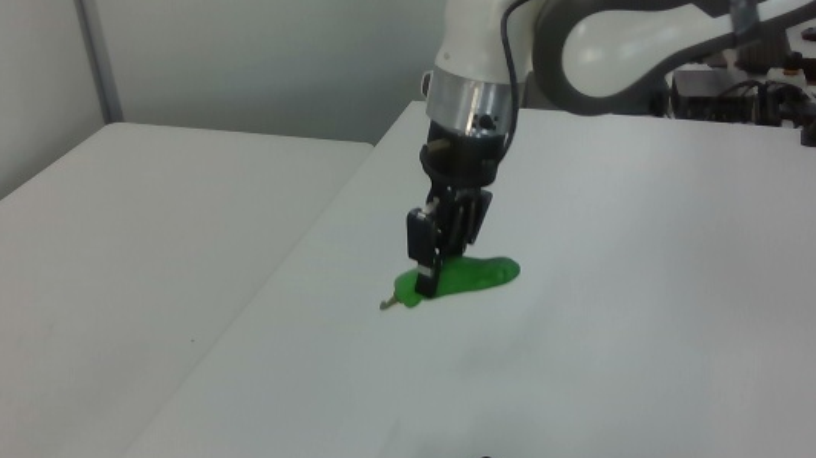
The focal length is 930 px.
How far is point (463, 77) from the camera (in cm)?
85.3
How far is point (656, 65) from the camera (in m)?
0.754
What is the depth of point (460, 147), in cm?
88.7
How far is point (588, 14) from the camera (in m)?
0.740
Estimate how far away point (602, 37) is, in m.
0.739
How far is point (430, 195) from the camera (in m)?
0.921
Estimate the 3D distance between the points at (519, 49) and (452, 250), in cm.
22.7
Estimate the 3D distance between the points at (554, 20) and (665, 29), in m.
0.087
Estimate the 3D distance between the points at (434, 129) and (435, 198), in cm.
6.6
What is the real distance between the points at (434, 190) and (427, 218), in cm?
3.3
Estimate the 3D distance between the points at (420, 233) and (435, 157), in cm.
7.5
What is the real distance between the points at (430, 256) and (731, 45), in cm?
32.9
